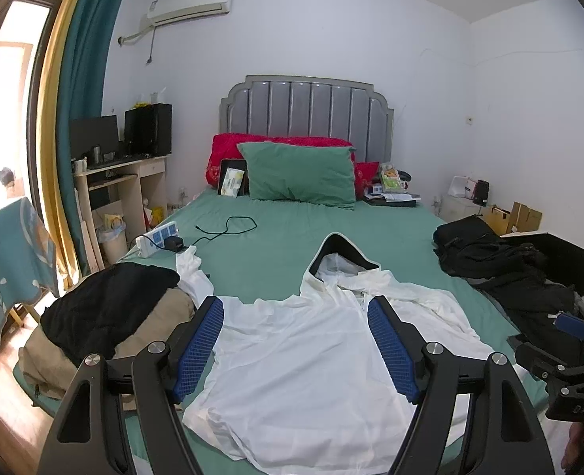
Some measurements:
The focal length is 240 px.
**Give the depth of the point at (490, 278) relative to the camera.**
0.57 m

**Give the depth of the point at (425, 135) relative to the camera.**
1.93 m

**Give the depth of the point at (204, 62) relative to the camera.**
1.65 m

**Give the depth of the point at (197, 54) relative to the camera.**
1.61 m

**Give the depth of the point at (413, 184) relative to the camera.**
2.12 m

